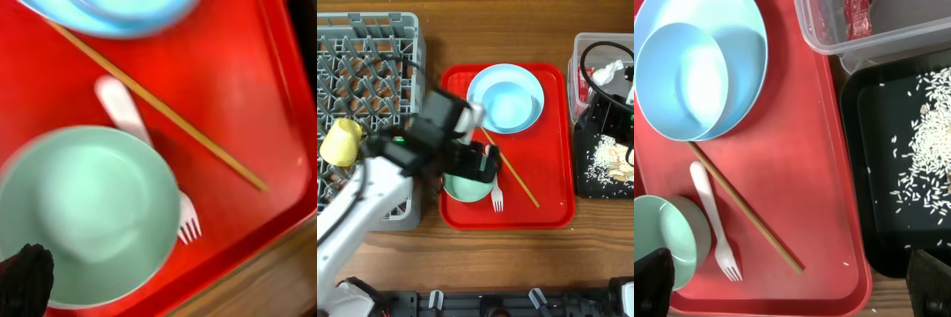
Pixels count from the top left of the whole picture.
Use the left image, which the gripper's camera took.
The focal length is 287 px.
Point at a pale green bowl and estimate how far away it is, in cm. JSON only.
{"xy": [79, 211], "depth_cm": 22.3}
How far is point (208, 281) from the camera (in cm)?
25.7
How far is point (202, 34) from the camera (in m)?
0.255
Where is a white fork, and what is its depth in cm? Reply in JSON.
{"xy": [123, 97], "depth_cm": 22.5}
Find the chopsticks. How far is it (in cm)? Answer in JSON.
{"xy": [163, 111], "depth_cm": 24.2}
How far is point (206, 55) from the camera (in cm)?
25.7
